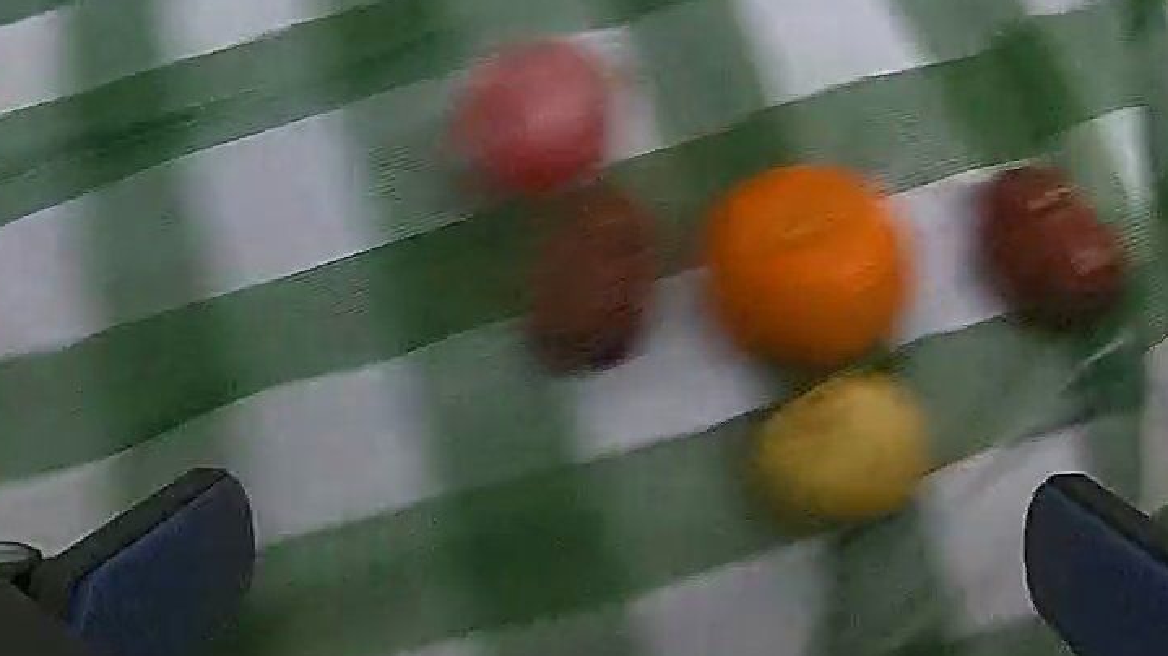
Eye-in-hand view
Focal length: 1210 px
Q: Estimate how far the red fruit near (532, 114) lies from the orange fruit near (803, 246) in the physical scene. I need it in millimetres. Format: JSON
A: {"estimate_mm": 58}
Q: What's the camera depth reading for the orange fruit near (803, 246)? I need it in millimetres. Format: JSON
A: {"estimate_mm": 210}
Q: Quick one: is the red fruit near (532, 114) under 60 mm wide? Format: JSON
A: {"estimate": true}
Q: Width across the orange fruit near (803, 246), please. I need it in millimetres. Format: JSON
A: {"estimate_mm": 36}
